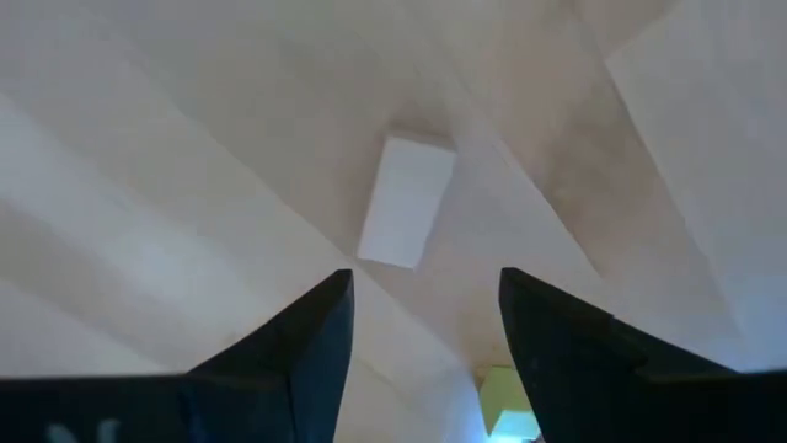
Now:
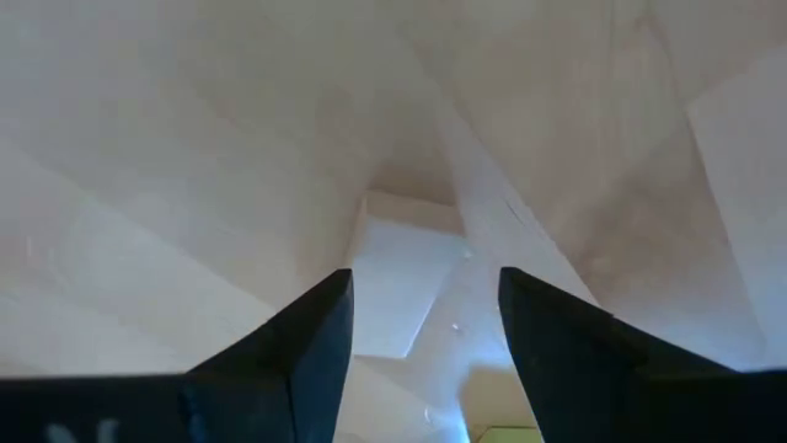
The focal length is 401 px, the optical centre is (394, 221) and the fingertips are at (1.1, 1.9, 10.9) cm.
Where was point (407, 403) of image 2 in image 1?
[416, 333]
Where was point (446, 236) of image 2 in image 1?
[445, 164]
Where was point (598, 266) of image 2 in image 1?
[561, 195]
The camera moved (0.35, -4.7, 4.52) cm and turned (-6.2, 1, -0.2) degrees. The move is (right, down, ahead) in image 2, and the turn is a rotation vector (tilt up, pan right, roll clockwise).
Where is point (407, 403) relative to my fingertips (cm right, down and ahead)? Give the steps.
Same point in image 1: (416, 333)
Lens distortion: small
With the camera's turn undone = (416, 333) rotated by (6.2, -1, 0.2) degrees = (408, 287)
Parallax in y = 287 - 403 = -116 px
Pixels from centre = 287 - 221 = 66 px
Depth = (focal length * move down - pixels from centre * move ahead) / parallax = (401 * (-4.7) - 66 * 4.52) / (-116) = (-1884.7 - 298.32) / (-116) = -2183.02 / (-116) = 18.8 cm
Right of the camera = (x - centre x) * depth / focal length = (407 - 394) * 18.8 / 401 = 0.6 cm
Down from the camera = (y - centre y) * depth / focal length = (403 - 221) * 18.8 / 401 = 8.5 cm
From the fingertips = (right, down, depth) - fingertips = (0.6, 8.5, 18.8) - (1.1, 1.9, 10.9) = (-0.5, 6.6, 7.9) cm
Is that point where the fingertips would close? no
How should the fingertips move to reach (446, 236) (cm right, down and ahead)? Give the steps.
Same point in image 1: (445, 164)
Lens distortion: small
With the camera's turn undone = (445, 164) rotated by (6.2, -1, 0.2) degrees = (439, 119)
Parallax in y = 119 - 236 = -117 px
Pixels from centre = 119 - 221 = -102 px
Depth = (focal length * move down - pixels from centre * move ahead) / parallax = (401 * (-4.7) - (-102) * 4.52) / (-117) = (-1884.7 - (-461.04)) / (-117) = -1423.66 / (-117) = 12.2 cm
Right of the camera = (x - centre x) * depth / focal length = (446 - 394) * 12.2 / 401 = 1.6 cm
Down from the camera = (y - centre y) * depth / focal length = (236 - 221) * 12.2 / 401 = 0.5 cm
From the fingertips = (right, down, depth) - fingertips = (1.6, 0.5, 12.2) - (1.1, 1.9, 10.9) = (0.5, -1.4, 1.3) cm
Is that point where the fingertips would close? no
